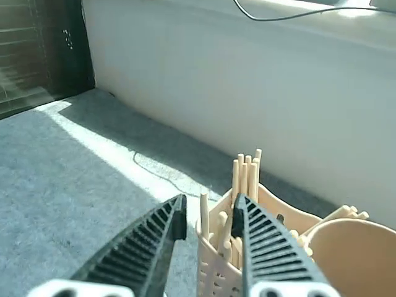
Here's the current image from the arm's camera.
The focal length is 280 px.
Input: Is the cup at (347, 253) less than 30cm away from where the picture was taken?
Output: yes
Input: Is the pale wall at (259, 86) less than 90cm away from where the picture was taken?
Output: yes
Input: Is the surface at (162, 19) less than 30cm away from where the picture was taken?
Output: no
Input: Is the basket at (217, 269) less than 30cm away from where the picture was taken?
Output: yes
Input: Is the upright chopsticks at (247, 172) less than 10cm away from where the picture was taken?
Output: no
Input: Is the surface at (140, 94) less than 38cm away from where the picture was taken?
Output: no
